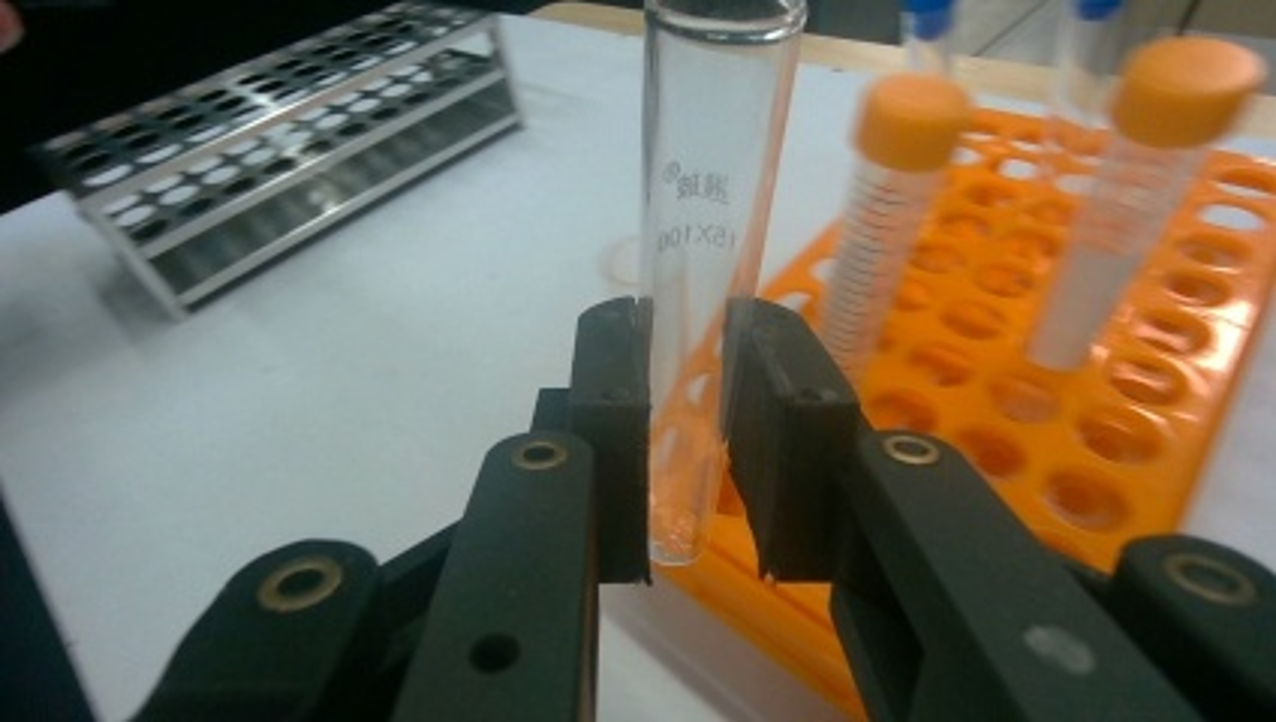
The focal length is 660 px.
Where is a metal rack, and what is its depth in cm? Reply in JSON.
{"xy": [299, 160], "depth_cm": 35.4}
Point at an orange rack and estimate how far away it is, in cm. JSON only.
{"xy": [1087, 440], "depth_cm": 16.7}
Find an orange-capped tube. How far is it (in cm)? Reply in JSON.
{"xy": [916, 115], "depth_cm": 12.1}
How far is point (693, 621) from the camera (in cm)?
19.1
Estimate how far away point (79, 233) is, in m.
0.425
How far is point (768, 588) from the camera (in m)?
0.147
